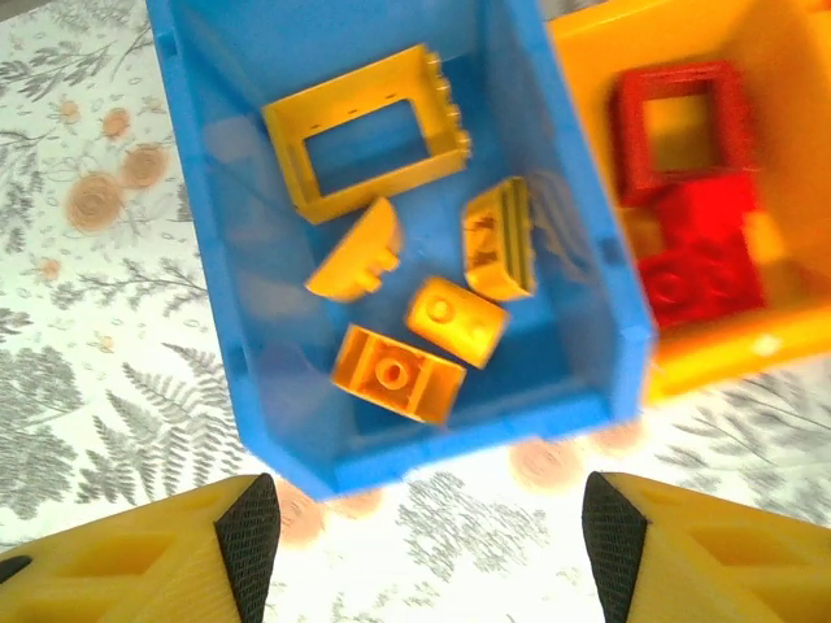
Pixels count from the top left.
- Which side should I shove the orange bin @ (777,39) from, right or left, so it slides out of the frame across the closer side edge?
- left
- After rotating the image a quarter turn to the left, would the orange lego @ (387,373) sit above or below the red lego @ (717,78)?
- below
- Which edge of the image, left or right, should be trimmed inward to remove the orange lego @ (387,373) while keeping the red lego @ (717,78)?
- left
